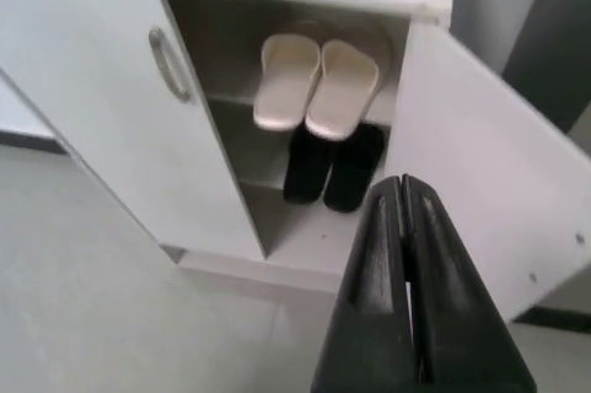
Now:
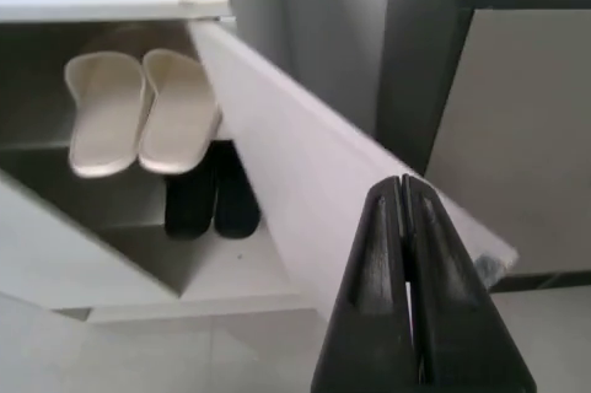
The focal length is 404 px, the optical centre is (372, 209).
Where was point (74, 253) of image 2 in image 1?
[214, 193]
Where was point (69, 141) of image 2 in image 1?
[253, 98]
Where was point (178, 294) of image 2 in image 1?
[266, 255]
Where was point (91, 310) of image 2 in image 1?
[184, 252]
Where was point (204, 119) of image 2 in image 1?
[358, 103]
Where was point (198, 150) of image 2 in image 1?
[351, 125]
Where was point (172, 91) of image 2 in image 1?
[335, 76]
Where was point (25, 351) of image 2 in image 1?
[123, 277]
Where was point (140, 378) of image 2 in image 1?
[210, 325]
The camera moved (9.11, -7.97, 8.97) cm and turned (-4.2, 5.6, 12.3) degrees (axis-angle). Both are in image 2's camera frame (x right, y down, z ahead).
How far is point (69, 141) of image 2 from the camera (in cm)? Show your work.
Match in image 1: (253, 98)
Lens distortion: small
Corrected for the turn = (253, 98) rotated by (4.2, -5.6, -12.3) degrees = (180, 95)
Shift in x = 180 - 69 = 111 px
Pixels from centre = 180 - 372 = -192 px
Depth = (focal length * move right - pixels from centre * move ahead) / shift = (404 * 9.11 - (-192) * 8.97) / 111 = (3680.44 - (-1722.24)) / 111 = 5402.68 / 111 = 48.7 cm
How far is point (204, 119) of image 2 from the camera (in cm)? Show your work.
Match in image 1: (358, 103)
Lens distortion: small
Corrected for the turn = (358, 103) rotated by (4.2, -5.6, -12.3) degrees = (291, 79)
Shift in x = 291 - 204 = 87 px
Pixels from centre = 291 - 372 = -81 px
Depth = (focal length * move right - pixels from centre * move ahead) / shift = (404 * 9.11 - (-81) * 8.97) / 87 = (3680.44 - (-726.57)) / 87 = 4407.01 / 87 = 50.7 cm
